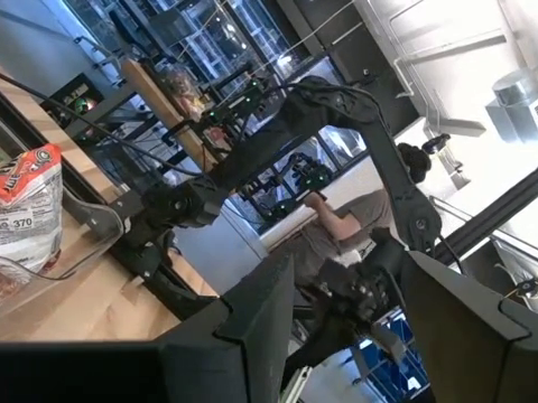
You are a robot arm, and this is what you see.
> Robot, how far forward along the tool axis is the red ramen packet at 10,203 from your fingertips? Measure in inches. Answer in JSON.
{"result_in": 6.3}
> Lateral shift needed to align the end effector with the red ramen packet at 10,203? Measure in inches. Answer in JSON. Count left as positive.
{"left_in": 9.7}
